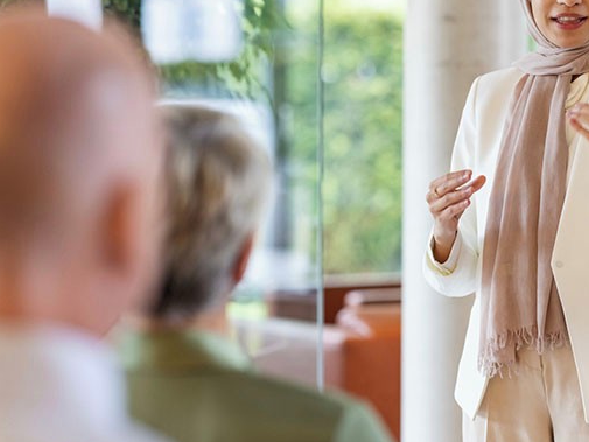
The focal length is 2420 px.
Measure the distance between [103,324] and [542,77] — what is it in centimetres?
334

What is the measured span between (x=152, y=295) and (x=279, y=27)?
358 cm

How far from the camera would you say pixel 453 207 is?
452 cm

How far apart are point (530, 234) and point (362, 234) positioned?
1061 cm

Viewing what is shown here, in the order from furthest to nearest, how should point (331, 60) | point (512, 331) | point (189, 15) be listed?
point (331, 60)
point (189, 15)
point (512, 331)

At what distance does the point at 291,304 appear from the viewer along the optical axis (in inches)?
241

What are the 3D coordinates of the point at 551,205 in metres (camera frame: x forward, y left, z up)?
(4.59, -0.49, 0.03)

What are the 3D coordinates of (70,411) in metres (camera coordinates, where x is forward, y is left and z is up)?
(1.40, 0.13, -0.11)

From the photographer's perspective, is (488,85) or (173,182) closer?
(173,182)

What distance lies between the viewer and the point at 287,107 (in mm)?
6035

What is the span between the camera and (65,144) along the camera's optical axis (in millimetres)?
1431

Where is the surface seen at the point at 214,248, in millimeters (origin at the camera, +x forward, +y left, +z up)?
(2425, 80, -28)

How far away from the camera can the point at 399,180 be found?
15312 mm

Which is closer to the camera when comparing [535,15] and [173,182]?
[173,182]

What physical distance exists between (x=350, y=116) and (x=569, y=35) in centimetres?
1034

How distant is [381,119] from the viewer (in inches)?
594

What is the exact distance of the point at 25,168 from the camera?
4.70ft

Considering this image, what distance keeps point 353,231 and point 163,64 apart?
9.64 m

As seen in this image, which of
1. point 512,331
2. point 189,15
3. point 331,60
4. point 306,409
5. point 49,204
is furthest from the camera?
point 331,60

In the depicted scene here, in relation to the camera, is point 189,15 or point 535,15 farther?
point 189,15

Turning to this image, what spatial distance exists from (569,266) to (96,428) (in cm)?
319

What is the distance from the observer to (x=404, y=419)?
674 cm

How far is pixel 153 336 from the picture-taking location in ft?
7.77
